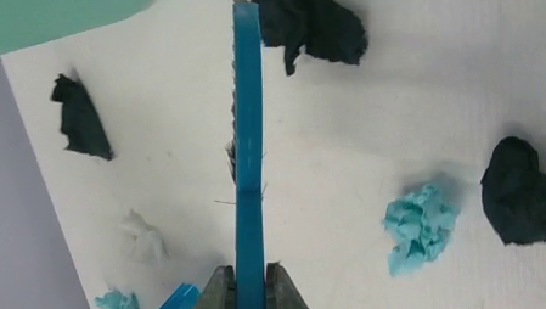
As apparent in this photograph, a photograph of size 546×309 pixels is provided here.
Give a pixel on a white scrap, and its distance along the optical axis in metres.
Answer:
(140,237), 0.507 metres

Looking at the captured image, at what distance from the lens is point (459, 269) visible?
286mm

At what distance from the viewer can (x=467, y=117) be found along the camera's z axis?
257 millimetres

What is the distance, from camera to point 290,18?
0.291m

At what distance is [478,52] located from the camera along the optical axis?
0.244m

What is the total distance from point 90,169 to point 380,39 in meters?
0.379

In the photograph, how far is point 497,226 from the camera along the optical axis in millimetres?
249

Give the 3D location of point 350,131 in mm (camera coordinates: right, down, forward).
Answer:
(44, -12, 306)

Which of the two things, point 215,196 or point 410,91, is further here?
point 215,196

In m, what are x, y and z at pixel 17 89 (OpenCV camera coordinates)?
(-0.294, -0.074, 0.605)

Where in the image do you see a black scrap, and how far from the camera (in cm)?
(80, 118), 49.2 cm

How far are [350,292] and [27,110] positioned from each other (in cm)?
45.1

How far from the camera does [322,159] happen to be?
0.327m

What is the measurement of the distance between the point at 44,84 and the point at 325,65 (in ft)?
1.210

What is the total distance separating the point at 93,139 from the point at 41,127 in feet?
0.455

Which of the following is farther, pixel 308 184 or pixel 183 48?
pixel 183 48

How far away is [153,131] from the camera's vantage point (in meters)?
0.444

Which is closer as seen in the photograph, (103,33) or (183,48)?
(183,48)

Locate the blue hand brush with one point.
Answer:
(247, 147)

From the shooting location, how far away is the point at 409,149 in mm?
284
